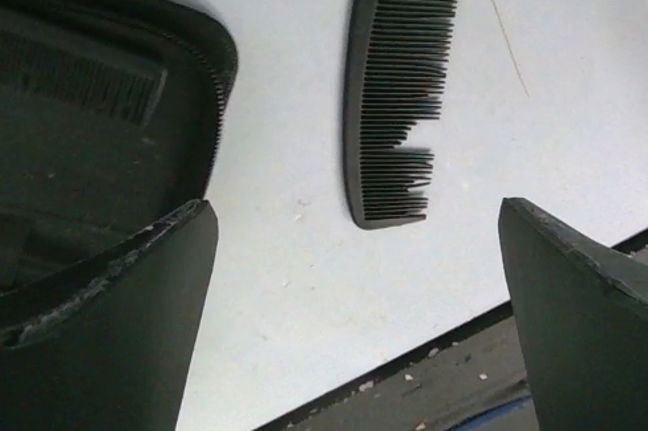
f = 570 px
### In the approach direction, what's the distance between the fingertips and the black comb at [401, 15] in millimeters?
76 mm

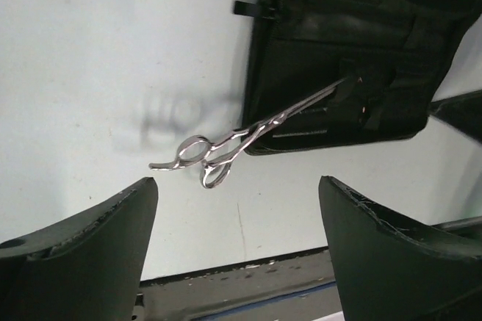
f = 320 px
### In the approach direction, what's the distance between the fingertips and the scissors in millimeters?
71 mm

